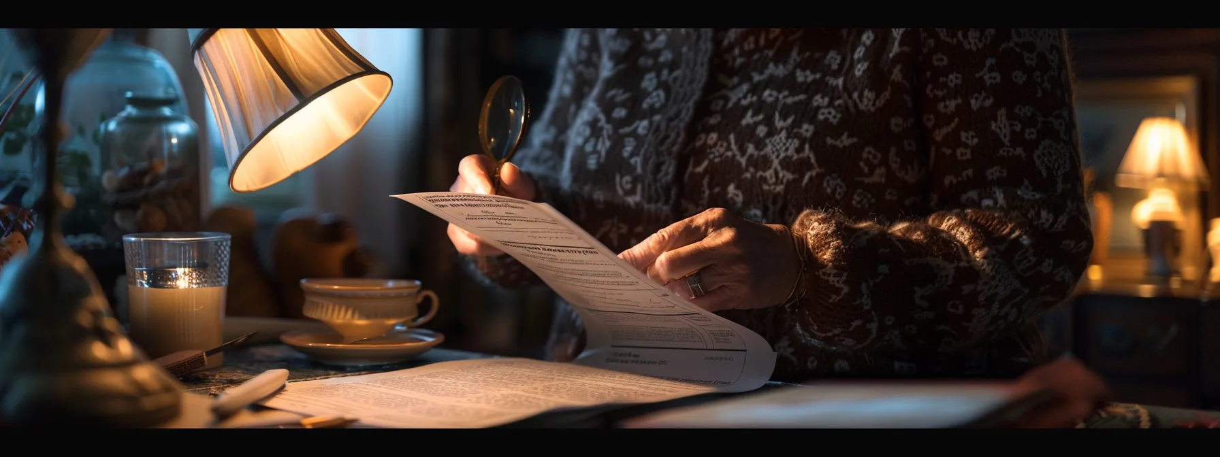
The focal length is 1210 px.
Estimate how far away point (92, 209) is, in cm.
130.0
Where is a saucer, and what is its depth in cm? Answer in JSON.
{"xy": [363, 349], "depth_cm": 99.6}
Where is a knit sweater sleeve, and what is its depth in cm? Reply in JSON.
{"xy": [973, 207], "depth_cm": 104.4}
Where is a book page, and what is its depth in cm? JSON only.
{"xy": [471, 392], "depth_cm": 84.9}
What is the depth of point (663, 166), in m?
1.216
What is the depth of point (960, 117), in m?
1.067
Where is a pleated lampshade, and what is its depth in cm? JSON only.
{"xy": [284, 96], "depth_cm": 87.0}
